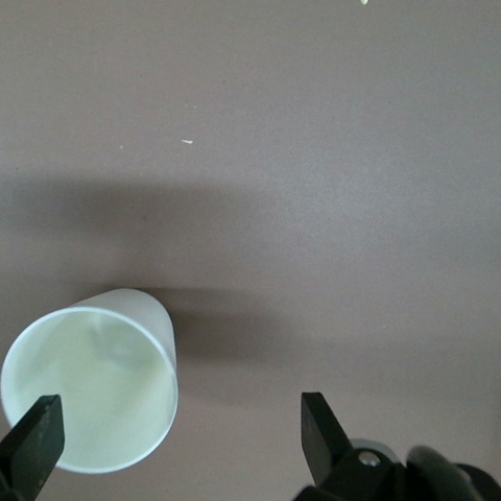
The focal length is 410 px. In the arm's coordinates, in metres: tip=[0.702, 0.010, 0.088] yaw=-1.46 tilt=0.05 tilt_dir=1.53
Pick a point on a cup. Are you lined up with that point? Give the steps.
Cup: pixel (102, 352)
Going straight down, the gripper lands at: (196, 332)
Gap right in the image ≈ -0.060 m
Gap up in the image ≈ -0.012 m
Image right, in the arm's axes = (cos(yaw), sin(yaw)) = (cos(-1.46), sin(-1.46)) = (0.111, -0.994)
Image up, in the arm's axes = (-sin(yaw), cos(yaw)) = (0.994, 0.111)
Move = gap right * image right + gap up * image up = -0.060 * (0.111, -0.994) + (-0.012) * (0.994, 0.111) = (-0.019, 0.058) m
New position = tip + move = (0.702, 0.010) + (-0.019, 0.058) = (0.683, 0.068) m
Length of the move = sqrt((-0.019)^2 + 0.058^2) = 0.061 m
Lined up (within 0.02 m)? 0.061 >= 0.02, so no
